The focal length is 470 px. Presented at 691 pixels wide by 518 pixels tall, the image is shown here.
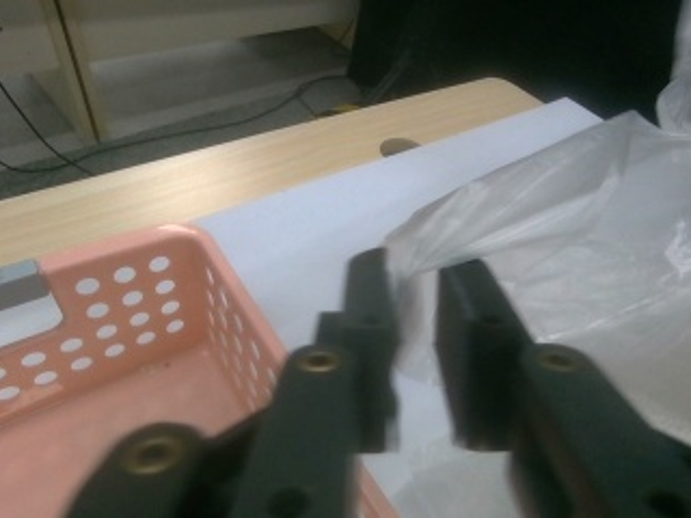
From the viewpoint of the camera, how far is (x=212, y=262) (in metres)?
0.209

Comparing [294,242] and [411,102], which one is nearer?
[294,242]

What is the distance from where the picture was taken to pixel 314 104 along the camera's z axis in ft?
5.577

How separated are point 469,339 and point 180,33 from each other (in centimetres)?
153.2

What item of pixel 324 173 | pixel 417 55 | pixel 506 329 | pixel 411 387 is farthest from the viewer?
pixel 417 55

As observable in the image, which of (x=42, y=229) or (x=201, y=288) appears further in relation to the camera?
(x=42, y=229)

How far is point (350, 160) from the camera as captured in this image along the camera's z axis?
444mm

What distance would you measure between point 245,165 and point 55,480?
275mm

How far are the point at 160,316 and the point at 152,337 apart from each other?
0.015m

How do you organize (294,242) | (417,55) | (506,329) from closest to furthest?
(506,329)
(294,242)
(417,55)

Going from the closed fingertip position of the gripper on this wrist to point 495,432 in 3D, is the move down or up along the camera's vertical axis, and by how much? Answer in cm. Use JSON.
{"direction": "down", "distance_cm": 2.3}

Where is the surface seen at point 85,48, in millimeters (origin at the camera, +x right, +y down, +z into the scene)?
(-668, -542, 1231)

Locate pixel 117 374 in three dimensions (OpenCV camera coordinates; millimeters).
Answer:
(-117, 59, 246)

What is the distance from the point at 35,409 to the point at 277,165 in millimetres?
263

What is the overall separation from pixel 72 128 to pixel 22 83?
27.7cm

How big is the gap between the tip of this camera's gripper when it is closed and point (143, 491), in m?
0.072

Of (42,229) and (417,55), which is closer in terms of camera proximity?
(42,229)

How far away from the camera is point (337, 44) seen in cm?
200.9

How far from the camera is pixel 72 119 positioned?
1.388 metres

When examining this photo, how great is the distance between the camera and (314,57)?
1924mm

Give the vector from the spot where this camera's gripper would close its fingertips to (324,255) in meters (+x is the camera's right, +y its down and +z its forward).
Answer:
(-0.029, -0.010, 0.214)

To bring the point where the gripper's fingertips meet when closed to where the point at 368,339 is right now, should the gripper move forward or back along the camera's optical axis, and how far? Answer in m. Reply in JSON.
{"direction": "back", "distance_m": 0.033}

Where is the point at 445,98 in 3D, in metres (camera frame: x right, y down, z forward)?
(0.121, -0.193, 0.556)

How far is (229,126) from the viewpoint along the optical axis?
60.54 inches

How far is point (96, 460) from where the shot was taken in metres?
0.220

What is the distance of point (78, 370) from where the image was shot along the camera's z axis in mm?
230

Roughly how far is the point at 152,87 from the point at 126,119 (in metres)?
0.202
